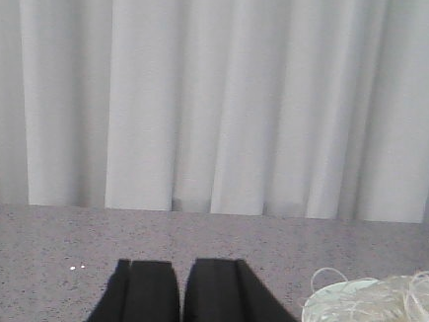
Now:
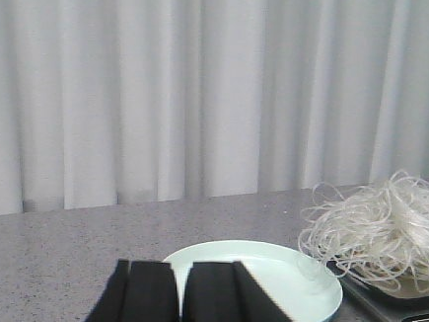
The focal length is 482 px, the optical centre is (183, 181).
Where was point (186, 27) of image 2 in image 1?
[365, 34]
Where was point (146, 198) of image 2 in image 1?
[294, 212]
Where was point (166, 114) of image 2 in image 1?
[328, 127]
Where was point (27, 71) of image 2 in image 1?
[192, 73]
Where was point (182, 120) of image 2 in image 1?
[346, 134]
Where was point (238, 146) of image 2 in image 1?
[406, 169]
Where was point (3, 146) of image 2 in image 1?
[161, 145]
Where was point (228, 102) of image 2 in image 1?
[402, 119]
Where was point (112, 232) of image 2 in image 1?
[257, 246]
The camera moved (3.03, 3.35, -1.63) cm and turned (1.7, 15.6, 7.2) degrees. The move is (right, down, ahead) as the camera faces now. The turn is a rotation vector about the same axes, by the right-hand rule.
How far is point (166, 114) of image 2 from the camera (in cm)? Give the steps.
Same point in image 1: (328, 127)
Lens distortion: small
Without the rotation = (328, 127) rotated by (-1.7, -15.6, -7.2) degrees = (186, 134)
Shift in x = 186 − 166 = 20 px
Pixels from centre = 186 − 183 = 3 px
Depth = (focal length × move right − pixels from centre × move ahead) / shift = (482 × 3.03 − 3 × (-1.63)) / 20 = (1460.46 − (-4.89)) / 20 = 1465.35 / 20 = 73.3 cm
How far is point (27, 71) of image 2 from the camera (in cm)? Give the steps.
Same point in image 1: (192, 73)
Lens distortion: small
Without the rotation = (192, 73) rotated by (-1.7, -15.6, -7.2) degrees = (45, 92)
Shift in y = 92 − 71 = 21 px
Pixels from centre = 92 − 181 = -89 px
Depth = (focal length × move down − pixels from centre × move ahead) / shift = (482 × 3.35 − (-89) × (-1.63)) / 21 = (1614.7 − 145.07) / 21 = 1469.63 / 21 = 70.0 cm
